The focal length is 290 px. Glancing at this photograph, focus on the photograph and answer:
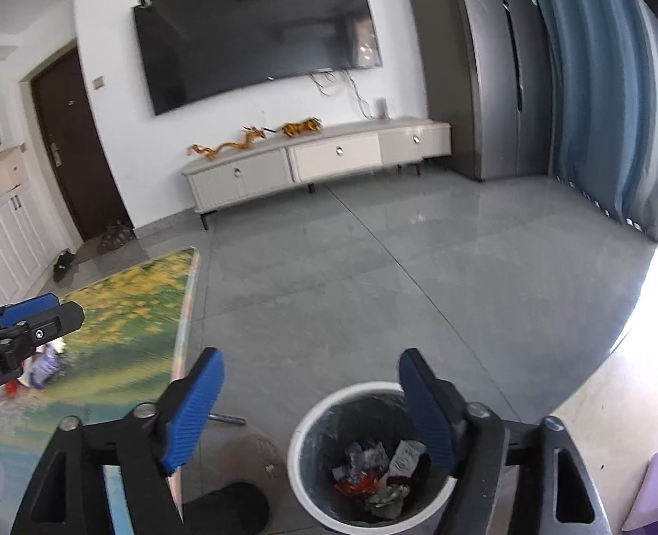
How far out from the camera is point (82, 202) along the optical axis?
2.009m

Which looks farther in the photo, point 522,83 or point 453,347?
point 522,83

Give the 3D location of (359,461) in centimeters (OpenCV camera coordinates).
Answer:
(6.5, 37.2, 46.4)

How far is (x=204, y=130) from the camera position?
5.348 ft

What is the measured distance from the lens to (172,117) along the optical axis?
1.511 metres

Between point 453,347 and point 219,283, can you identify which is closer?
point 453,347

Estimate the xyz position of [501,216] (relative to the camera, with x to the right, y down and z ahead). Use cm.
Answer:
(94.5, -28.2, 136.0)

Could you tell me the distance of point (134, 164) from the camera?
62.48 inches

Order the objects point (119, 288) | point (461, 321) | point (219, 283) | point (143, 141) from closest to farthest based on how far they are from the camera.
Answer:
point (119, 288) < point (461, 321) < point (219, 283) < point (143, 141)

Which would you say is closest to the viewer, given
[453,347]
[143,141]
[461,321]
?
[453,347]

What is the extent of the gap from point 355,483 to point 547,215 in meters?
1.670

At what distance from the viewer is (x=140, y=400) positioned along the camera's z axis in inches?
9.30

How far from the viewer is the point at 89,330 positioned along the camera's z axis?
344 millimetres

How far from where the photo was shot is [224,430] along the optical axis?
63.8 cm

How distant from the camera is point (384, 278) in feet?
3.549

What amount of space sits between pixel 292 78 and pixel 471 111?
3.919 ft

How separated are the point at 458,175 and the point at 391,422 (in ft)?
6.305

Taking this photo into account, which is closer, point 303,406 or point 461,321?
point 303,406

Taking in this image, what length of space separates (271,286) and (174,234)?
1.081 m

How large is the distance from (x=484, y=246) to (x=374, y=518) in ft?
3.753

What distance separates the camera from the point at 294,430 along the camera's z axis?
63.6 centimetres

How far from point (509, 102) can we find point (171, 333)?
2.184m

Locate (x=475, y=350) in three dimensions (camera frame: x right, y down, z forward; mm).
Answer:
(437, 239, 755)
